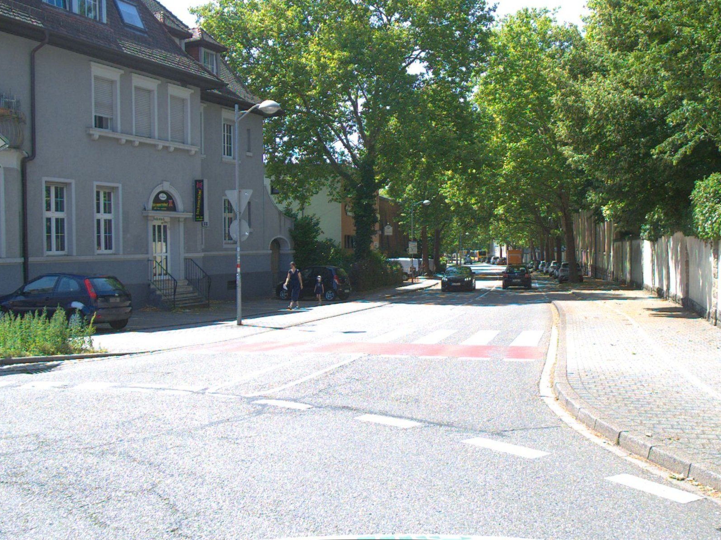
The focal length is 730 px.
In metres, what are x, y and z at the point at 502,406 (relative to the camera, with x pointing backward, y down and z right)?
(-7.85, 1.41, 1.54)

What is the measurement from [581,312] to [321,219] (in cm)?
2792

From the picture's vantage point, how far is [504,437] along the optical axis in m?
6.64

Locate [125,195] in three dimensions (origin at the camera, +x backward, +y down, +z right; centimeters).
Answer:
(-2545, -248, -818)

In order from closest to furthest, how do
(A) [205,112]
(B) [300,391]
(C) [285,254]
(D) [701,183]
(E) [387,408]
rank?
1. (E) [387,408]
2. (B) [300,391]
3. (D) [701,183]
4. (A) [205,112]
5. (C) [285,254]

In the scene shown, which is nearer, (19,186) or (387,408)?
(387,408)

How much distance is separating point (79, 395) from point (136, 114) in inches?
738

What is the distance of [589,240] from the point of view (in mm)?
71547

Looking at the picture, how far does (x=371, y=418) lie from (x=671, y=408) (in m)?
3.00

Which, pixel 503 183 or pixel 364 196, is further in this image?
pixel 503 183

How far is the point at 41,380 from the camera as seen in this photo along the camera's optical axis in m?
10.6

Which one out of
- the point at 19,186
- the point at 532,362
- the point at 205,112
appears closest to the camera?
the point at 532,362

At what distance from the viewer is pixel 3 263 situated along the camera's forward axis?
20487mm

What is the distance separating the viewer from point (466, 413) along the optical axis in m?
7.51

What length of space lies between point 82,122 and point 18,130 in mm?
2968

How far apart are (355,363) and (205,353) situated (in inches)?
139

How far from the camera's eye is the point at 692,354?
1159 cm

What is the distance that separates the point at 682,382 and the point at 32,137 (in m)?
19.8

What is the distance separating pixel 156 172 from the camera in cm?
2675

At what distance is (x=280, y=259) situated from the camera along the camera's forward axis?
37.8m

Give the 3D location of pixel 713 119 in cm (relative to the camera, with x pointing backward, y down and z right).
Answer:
(-1323, -264, 648)

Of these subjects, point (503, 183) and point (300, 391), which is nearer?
point (300, 391)

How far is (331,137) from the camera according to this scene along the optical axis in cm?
4320
